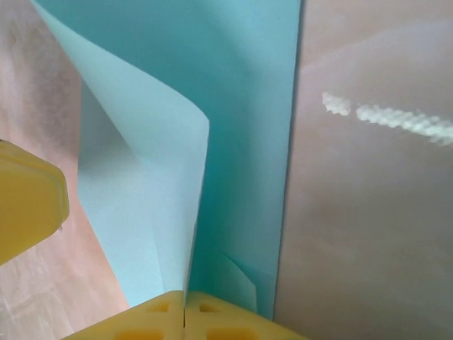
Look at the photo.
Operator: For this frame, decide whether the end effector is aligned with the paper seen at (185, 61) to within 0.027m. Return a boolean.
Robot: false
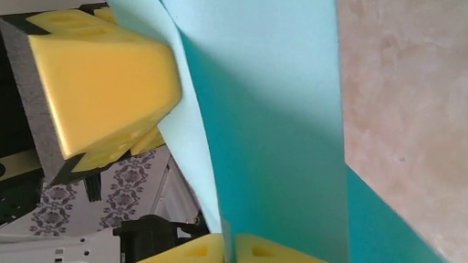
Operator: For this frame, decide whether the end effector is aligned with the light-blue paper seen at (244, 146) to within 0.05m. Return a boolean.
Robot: true
